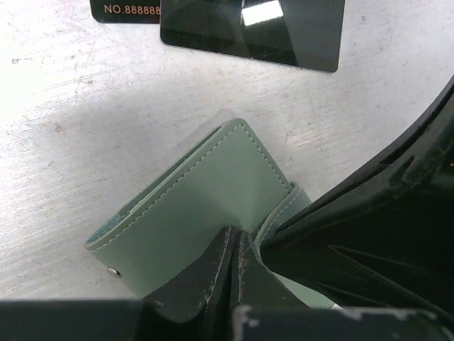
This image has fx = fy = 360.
Could you estimate how far the card holder at 195,203 is from the fingertips of the gripper?
Answer:
22 mm
